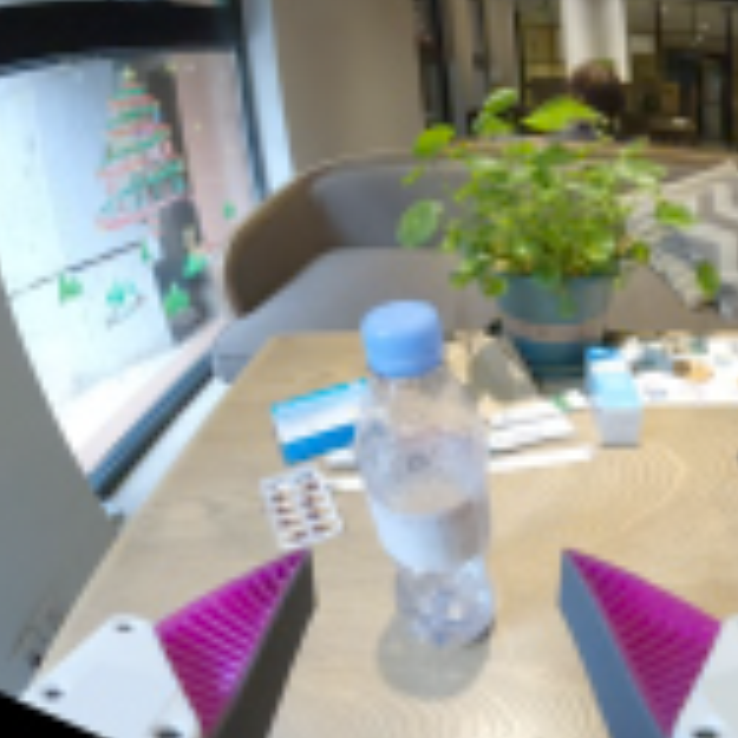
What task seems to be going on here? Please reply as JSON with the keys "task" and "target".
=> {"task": "reaching to grasp an object", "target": "plastic bottle"}
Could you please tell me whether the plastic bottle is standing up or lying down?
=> Standing upright
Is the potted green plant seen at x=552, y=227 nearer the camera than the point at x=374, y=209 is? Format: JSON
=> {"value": true}
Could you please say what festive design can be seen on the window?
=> A Christmas tree
